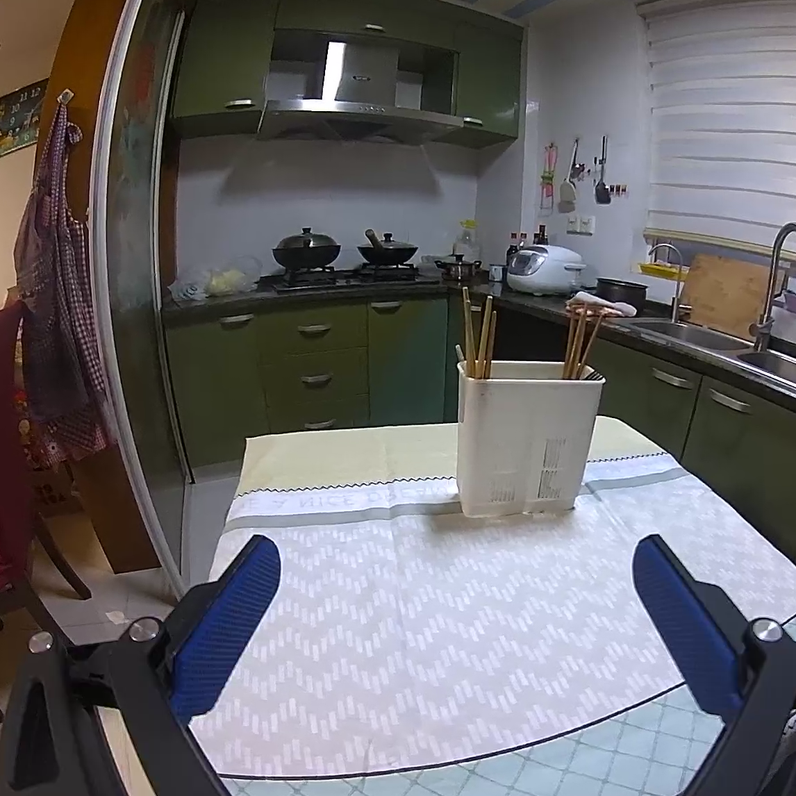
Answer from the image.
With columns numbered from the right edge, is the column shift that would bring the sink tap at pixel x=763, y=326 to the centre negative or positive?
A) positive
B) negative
A
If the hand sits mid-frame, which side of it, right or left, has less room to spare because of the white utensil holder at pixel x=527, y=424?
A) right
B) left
A
